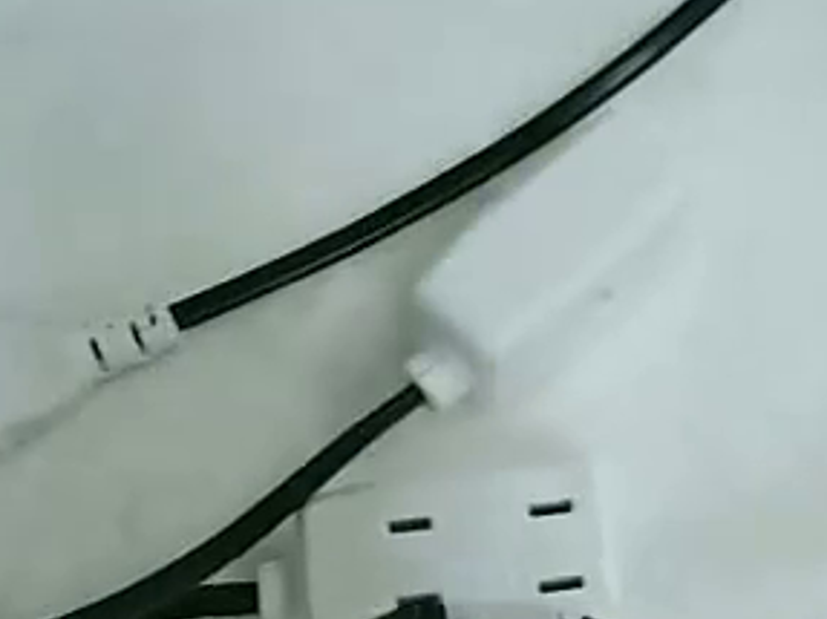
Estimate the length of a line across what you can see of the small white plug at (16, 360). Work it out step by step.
Real size ~ 2.0 cm
Edges: (12, 320), (26, 435)
Size in pixels = sqrt((26 - 12)**2 + (435 - 320)**2) = 116 px
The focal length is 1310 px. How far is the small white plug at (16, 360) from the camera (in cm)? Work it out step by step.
Distance from the camera = focal length * real size / size in pixels = 1310 * 2.0 / 116 = 22.6 cm
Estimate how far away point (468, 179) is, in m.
0.240
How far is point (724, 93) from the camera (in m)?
0.246
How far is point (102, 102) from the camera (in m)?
0.255
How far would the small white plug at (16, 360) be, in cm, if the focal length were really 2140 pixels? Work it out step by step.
Distance from the camera = focal length * real size / size in pixels = 2140 * 2.0 / 116 = 36.9 cm
